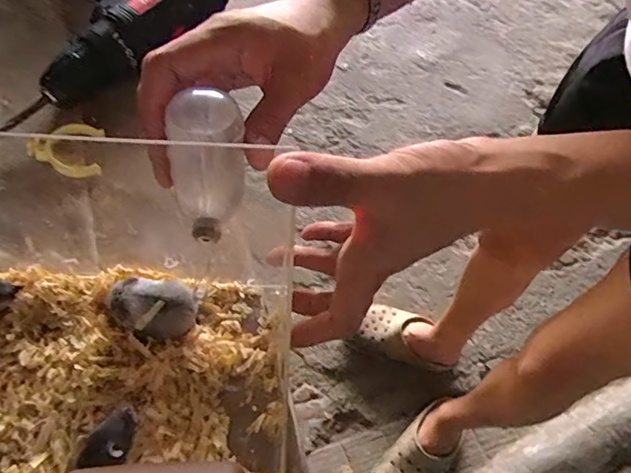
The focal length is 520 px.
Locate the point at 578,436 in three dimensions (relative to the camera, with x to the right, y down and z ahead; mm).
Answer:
(530, 403, 1039)

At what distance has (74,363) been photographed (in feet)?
0.987

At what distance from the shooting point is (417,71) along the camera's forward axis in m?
1.520

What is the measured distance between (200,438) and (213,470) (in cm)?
8.2

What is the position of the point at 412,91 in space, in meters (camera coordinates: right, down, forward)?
(0.281, -0.419, 1.491)

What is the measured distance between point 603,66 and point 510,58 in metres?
1.230

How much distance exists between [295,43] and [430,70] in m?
1.351

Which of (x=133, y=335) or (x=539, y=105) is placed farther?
(x=539, y=105)

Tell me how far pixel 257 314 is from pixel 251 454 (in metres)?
0.086

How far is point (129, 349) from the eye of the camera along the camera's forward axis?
0.305 meters

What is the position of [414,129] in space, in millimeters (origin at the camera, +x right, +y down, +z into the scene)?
(277, -300, 1438)

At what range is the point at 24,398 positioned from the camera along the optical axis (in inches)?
11.77

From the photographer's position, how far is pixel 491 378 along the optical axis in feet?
2.551

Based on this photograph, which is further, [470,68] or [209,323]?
[470,68]

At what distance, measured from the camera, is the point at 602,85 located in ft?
1.577

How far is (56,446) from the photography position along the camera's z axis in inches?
11.35

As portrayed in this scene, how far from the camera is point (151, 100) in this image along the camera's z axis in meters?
0.264

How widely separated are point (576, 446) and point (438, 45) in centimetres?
116.9

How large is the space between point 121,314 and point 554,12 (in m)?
1.870

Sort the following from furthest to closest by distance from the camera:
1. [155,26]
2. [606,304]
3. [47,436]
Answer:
1. [606,304]
2. [155,26]
3. [47,436]

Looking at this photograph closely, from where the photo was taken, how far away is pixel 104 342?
1.006 ft

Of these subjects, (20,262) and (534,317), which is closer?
(20,262)

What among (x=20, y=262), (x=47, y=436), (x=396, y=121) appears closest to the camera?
(x=47, y=436)
